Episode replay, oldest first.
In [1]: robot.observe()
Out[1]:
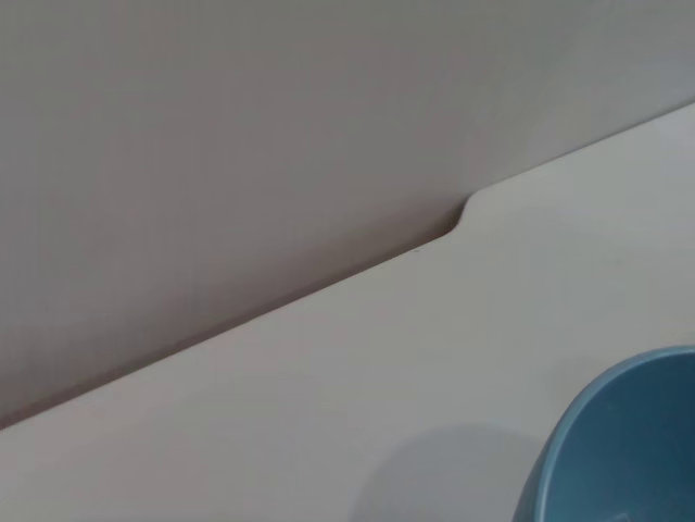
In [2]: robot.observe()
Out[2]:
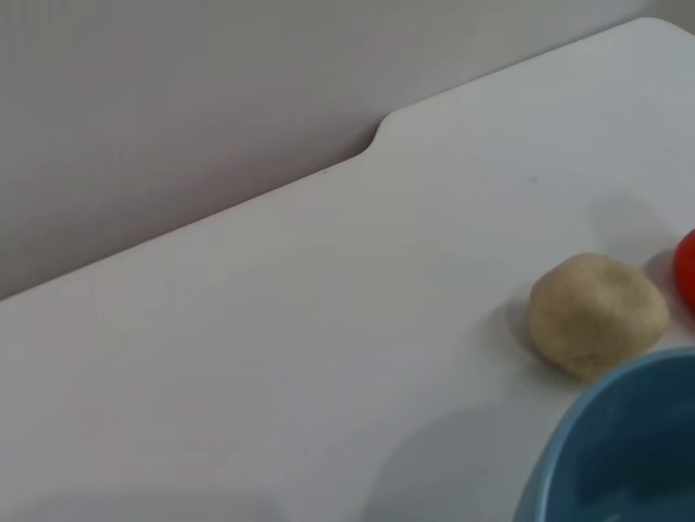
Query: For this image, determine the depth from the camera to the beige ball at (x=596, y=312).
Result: Roughly 30.1 centimetres from the viewpoint.
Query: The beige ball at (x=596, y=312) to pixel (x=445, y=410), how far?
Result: My estimate is 8.1 centimetres.
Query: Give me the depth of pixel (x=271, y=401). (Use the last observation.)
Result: Maybe 28.7 centimetres.
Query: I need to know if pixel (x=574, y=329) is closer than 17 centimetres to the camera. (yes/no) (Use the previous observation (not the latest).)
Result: No.
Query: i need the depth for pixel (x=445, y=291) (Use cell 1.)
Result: I'd say 40.2 centimetres.
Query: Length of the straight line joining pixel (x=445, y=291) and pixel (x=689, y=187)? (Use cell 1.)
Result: It's about 26.2 centimetres.
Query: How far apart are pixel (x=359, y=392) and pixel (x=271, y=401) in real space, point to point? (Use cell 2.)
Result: Estimated: 4.0 centimetres.
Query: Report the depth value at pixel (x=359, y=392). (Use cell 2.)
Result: 29.7 centimetres.
